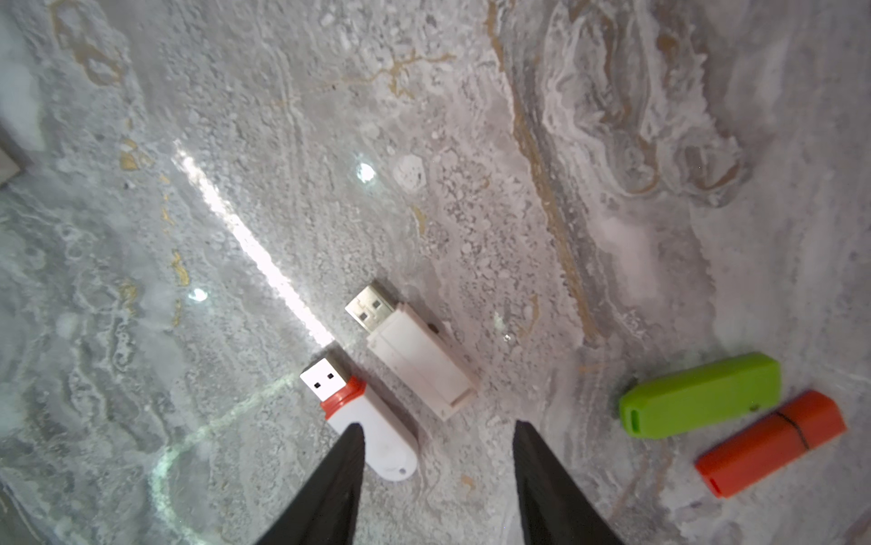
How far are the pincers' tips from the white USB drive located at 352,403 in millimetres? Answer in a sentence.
It measures 33 mm.

